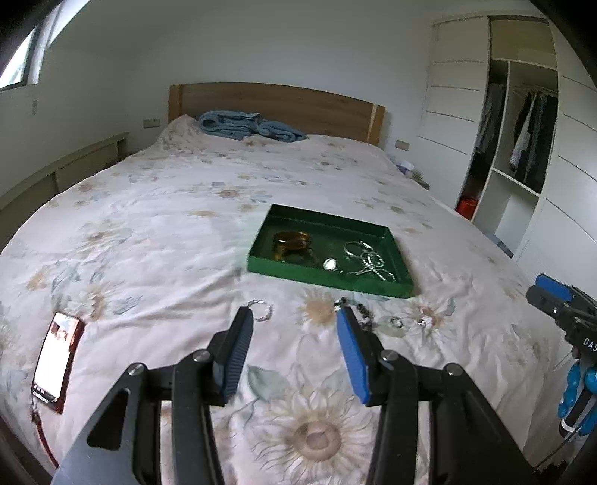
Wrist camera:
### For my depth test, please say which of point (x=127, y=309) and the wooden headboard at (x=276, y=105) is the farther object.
The wooden headboard at (x=276, y=105).

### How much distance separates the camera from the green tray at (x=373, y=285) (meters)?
0.378 meters.

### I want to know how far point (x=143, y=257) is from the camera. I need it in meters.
0.361 meters.

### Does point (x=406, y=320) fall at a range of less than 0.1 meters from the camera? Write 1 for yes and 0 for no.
0

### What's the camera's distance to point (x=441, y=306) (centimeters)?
36.8 centimeters.

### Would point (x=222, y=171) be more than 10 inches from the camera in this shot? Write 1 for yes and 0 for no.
1

